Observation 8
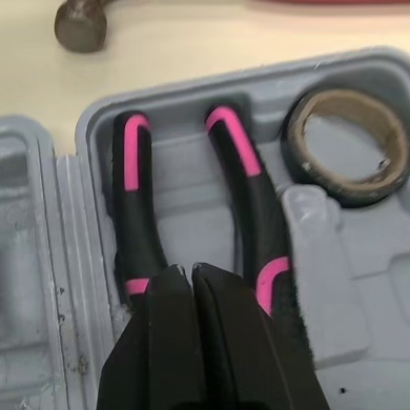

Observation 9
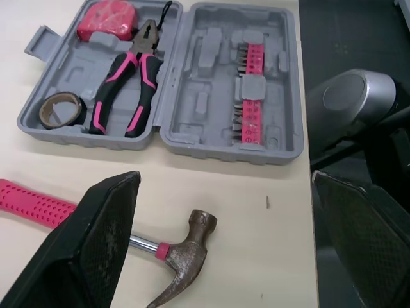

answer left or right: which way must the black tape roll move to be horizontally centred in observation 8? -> left
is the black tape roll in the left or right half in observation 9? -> left
